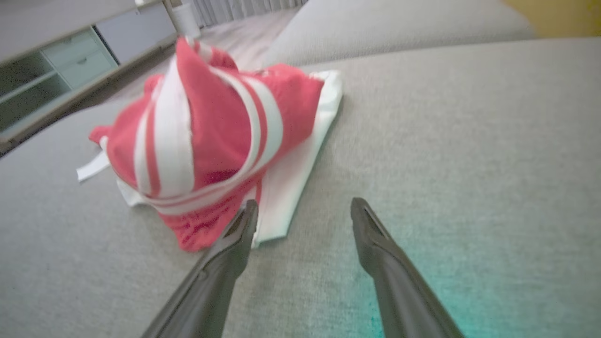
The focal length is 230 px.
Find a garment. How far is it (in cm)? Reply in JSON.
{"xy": [201, 142], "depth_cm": 10.2}
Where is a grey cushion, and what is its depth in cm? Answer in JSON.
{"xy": [339, 29], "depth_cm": 48.2}
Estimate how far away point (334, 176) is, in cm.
14.8
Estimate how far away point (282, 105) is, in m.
0.119
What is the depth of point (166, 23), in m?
2.315
